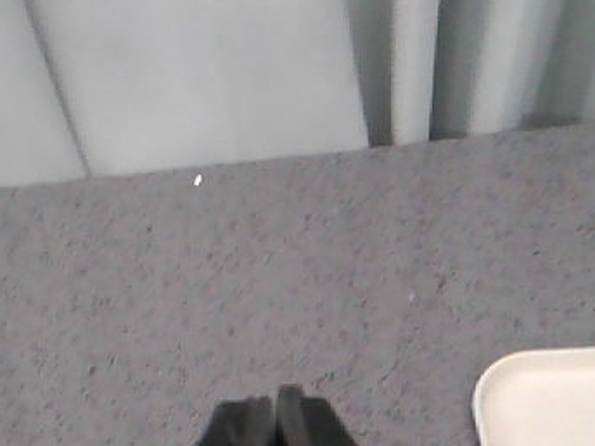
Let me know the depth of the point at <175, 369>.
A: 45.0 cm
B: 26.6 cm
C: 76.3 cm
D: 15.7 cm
A
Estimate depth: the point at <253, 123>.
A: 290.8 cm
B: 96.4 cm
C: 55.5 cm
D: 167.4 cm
C
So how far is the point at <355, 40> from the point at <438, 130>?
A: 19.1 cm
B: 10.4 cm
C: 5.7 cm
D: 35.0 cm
B
